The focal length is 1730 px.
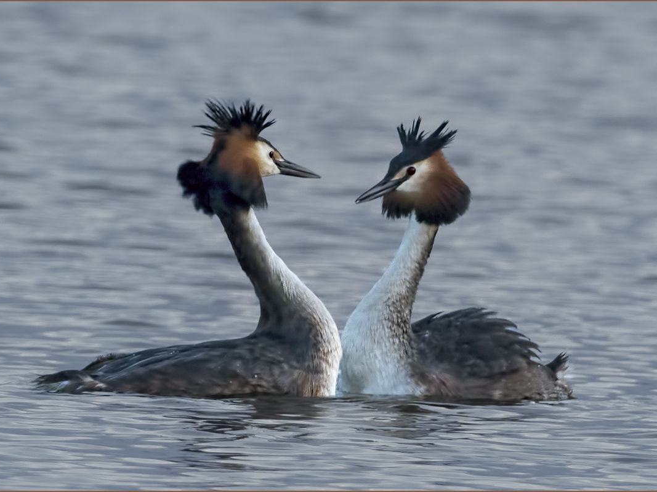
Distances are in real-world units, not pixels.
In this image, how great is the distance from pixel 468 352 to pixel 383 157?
9.22m

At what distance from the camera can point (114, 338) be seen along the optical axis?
12118 millimetres

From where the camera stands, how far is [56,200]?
17.2 metres

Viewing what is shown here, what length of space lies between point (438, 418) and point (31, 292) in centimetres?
438

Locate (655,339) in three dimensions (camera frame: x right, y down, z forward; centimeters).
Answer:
(241, 69, 1273)

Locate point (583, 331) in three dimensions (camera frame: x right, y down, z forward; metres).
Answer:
(1.90, 0.64, 12.92)

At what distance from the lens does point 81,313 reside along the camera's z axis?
1279cm

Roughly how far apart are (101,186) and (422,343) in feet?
24.6

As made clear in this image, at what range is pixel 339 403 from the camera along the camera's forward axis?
10454 millimetres

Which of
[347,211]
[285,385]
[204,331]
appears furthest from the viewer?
[347,211]

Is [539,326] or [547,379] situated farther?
[539,326]

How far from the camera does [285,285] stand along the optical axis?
1080cm

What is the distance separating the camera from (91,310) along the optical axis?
12.9 meters

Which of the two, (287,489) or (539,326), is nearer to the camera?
(287,489)

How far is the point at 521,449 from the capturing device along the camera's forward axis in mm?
9489

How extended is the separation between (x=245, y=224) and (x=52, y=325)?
2.20 metres

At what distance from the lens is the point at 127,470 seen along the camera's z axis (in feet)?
28.7

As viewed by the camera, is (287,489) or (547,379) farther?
(547,379)

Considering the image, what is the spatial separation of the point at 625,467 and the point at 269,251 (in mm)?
2827

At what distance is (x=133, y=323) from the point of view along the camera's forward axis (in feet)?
41.3

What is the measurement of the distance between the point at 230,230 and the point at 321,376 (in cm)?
114

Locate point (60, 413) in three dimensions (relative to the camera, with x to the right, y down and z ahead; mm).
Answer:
(-1519, 952, 9798)

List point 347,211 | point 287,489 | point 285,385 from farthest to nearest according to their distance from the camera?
1. point 347,211
2. point 285,385
3. point 287,489
